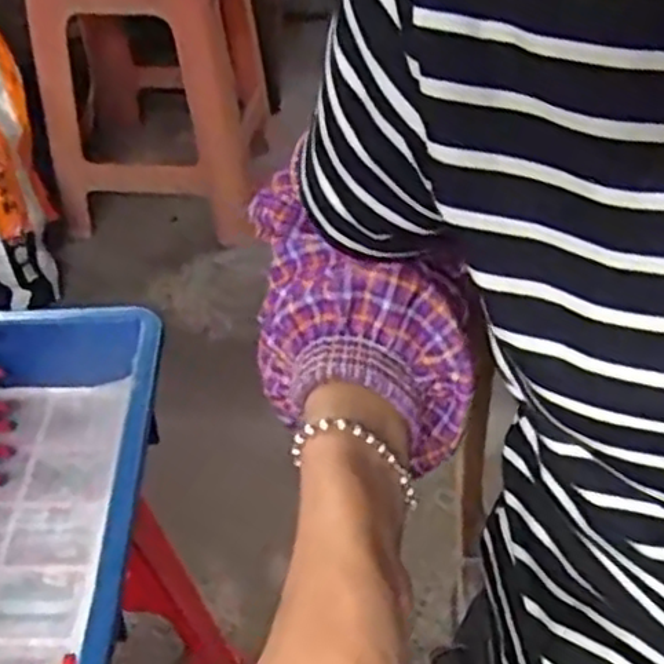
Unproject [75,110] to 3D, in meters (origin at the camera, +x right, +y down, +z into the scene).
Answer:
(-0.420, -0.360, 1.417)

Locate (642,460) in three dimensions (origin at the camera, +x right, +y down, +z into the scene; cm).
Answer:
(10.5, 4.4, 28.3)

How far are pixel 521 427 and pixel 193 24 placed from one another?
3.365ft

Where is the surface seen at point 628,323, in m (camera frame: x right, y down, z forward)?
(0.091, -0.003, 0.259)

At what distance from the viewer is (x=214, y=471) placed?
3.978ft

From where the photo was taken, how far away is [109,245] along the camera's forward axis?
4.898 feet

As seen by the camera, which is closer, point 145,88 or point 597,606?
point 597,606

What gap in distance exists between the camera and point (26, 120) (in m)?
1.338

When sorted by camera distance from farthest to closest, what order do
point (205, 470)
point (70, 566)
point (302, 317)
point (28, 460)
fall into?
point (205, 470)
point (28, 460)
point (70, 566)
point (302, 317)

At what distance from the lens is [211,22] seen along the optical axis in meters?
1.308

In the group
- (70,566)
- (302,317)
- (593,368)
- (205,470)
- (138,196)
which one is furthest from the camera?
(138,196)

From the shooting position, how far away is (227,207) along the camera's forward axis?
1382mm

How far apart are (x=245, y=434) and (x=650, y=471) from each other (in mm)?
1016

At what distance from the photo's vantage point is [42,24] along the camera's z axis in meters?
1.292

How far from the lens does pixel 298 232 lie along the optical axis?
41.5 centimetres

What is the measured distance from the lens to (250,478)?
1.224 meters

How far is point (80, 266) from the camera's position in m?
1.440

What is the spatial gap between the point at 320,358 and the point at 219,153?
1069 mm

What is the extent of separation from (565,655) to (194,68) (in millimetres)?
1128

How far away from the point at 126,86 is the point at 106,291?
446 mm

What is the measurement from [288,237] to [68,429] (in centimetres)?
28.2

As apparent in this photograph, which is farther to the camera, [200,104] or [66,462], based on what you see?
[200,104]

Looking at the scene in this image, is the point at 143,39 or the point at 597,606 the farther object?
the point at 143,39
